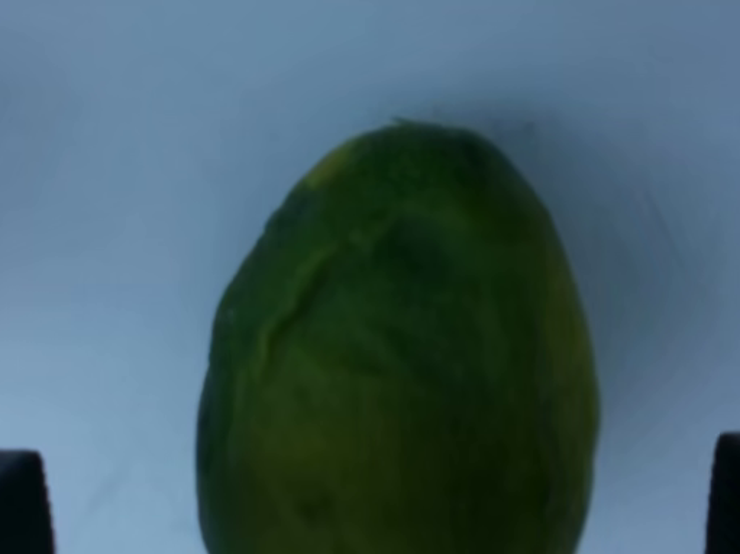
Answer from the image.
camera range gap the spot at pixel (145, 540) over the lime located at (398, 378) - 6.5 cm
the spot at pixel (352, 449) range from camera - 11.8 cm
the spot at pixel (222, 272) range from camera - 17.7 cm
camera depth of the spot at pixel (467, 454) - 12.1 cm
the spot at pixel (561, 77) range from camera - 16.9 cm
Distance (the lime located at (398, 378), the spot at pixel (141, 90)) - 9.0 cm
